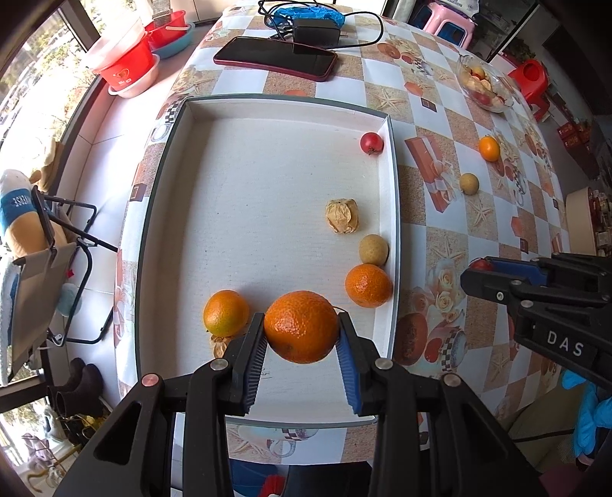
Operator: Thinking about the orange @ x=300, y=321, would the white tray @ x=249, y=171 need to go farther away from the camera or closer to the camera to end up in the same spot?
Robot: closer
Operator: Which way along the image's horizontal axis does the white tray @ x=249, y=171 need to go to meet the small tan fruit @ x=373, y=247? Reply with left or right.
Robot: right
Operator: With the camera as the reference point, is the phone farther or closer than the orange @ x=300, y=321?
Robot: farther
